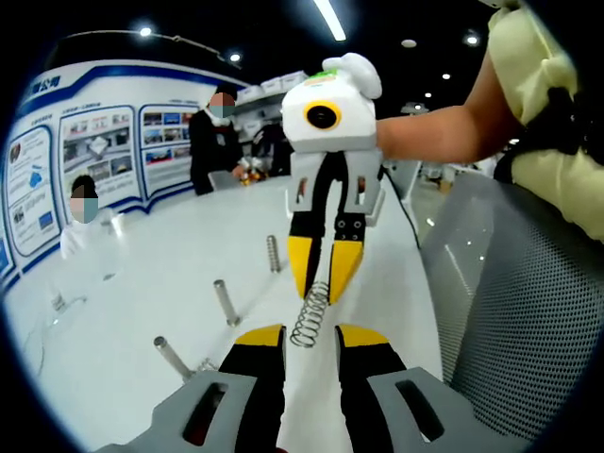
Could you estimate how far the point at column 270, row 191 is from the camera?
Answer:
101.5 centimeters
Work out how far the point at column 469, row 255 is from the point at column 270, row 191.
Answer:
94.1 centimeters
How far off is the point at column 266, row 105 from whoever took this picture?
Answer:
249.0 centimeters
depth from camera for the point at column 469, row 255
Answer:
20.4 centimeters
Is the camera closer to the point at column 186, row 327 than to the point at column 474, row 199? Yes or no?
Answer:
yes
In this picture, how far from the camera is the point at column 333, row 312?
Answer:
21.4 centimeters
